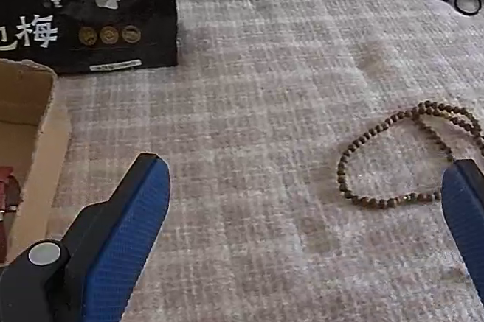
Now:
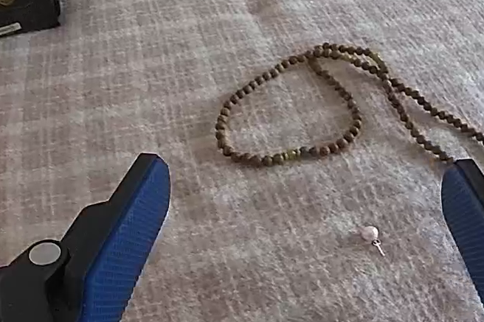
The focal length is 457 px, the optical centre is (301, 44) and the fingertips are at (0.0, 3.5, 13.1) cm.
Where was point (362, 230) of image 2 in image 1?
[459, 266]
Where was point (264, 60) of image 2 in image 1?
[375, 114]
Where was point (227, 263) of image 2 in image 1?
[351, 290]
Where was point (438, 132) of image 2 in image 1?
out of view
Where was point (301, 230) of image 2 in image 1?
[411, 264]
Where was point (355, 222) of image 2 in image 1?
[454, 259]
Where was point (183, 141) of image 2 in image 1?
[307, 183]
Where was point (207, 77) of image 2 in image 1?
[326, 126]
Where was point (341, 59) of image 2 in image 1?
[441, 116]
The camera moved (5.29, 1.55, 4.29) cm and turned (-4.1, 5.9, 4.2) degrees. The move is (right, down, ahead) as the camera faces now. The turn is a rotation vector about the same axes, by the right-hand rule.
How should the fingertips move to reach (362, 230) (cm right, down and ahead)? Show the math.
In image 1: (459, 266)
Lens distortion: too large to triangulate
Depth by eye ≈ 24.2 cm
Right of the camera ≈ 3.5 cm
Down from the camera ≈ 10.6 cm
From the fingertips = (right, down, depth) - fingertips = (3.5, 10.6, 24.2) - (0.0, 3.5, 13.1) = (3.5, 7.1, 11.1) cm
Would closing now pinch that exact spot? no
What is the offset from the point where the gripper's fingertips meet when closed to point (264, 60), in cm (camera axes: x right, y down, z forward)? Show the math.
In image 1: (375, 114)
Lens distortion: small
With the camera's turn undone = (375, 114) rotated by (4.1, -5.9, -4.2) degrees = (331, 76)
Shift in x = 331 - 264 = 67 px
Pixels from centre = 331 - 301 = 30 px
Depth = (focal length * move right - pixels from centre * move ahead) / shift = (457 * 5.29 - 30 * 4.29) / 67 = (2417.53 - 128.7) / 67 = 2288.83 / 67 = 34.2 cm
Right of the camera = (x - centre x) * depth / focal length = (264 - 301) * 34.2 / 457 = -2.8 cm
Down from the camera = (y - centre y) * depth / focal length = (60 - 44) * 34.2 / 457 = 1.2 cm
From the fingertips = (right, down, depth) - fingertips = (-2.8, 1.2, 34.2) - (0.0, 3.5, 13.1) = (-2.8, -2.3, 21.1) cm
Would closing now pinch that exact spot? no
